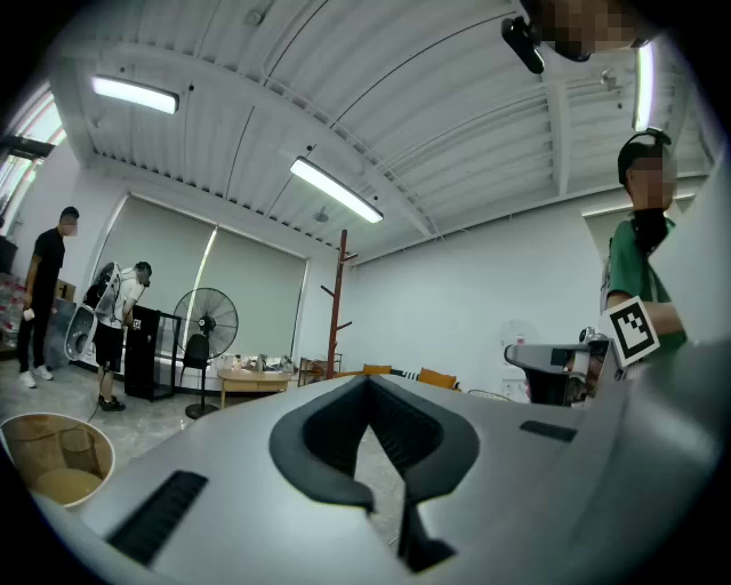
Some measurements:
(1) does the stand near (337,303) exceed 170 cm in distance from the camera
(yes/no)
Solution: no
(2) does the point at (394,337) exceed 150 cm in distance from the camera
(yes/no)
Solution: yes
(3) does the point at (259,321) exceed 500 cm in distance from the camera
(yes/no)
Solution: no
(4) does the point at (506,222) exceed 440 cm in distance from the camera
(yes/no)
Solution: no
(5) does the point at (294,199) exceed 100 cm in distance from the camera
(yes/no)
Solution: yes
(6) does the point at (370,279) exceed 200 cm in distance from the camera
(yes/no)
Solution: yes
